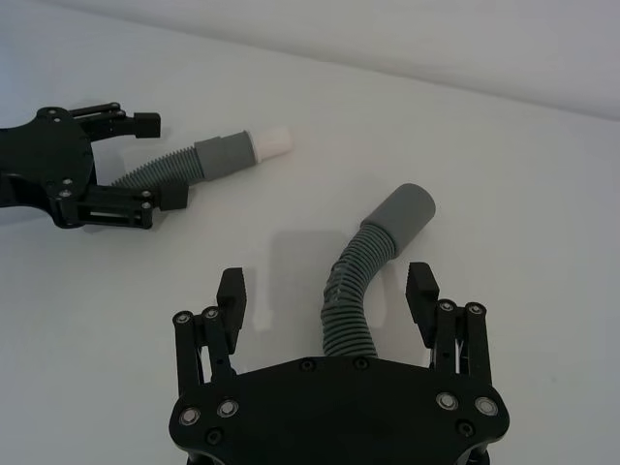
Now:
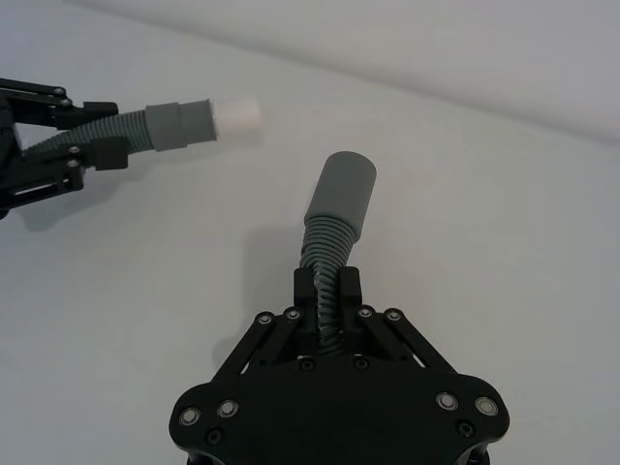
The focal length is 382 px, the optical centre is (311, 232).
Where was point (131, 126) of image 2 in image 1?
moved
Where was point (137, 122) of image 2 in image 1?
moved
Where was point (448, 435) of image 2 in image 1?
on the gripper
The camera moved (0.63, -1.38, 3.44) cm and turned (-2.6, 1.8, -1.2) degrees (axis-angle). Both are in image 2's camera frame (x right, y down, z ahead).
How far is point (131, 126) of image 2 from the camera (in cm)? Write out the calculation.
Match in image 1: it moved, so can't triangulate
Estimated depth ≈ 20.1 cm
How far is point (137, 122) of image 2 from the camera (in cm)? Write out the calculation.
Match in image 1: it moved, so can't triangulate
Estimated depth ≈ 20.2 cm
